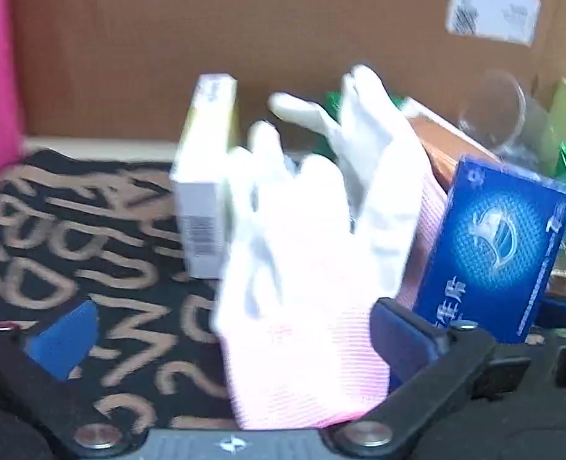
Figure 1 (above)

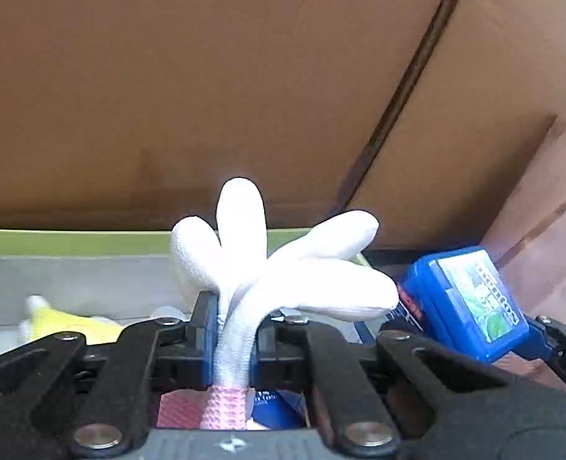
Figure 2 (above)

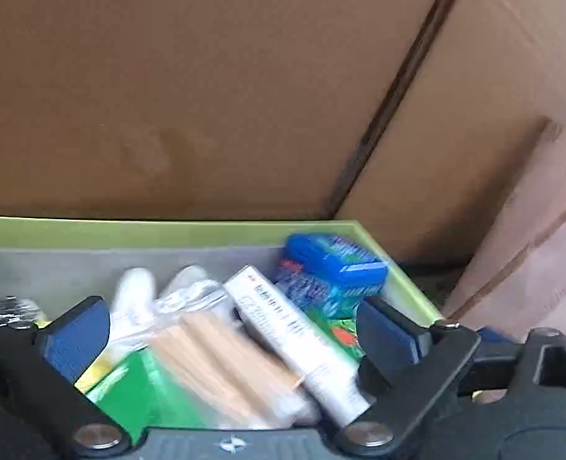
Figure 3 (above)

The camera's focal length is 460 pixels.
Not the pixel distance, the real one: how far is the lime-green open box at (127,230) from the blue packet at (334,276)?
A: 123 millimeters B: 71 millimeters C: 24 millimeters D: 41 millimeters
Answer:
A
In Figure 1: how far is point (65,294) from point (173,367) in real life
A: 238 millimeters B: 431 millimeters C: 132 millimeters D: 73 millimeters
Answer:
D
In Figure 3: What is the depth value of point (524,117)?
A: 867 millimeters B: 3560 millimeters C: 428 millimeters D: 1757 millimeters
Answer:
C
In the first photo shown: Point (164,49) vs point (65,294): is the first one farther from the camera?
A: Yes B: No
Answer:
A
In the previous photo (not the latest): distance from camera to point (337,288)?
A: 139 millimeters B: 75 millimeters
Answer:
A
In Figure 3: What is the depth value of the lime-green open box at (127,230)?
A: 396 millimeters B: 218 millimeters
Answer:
B
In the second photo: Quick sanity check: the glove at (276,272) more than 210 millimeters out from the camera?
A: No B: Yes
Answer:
A
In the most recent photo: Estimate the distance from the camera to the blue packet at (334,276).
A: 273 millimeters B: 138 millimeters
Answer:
A
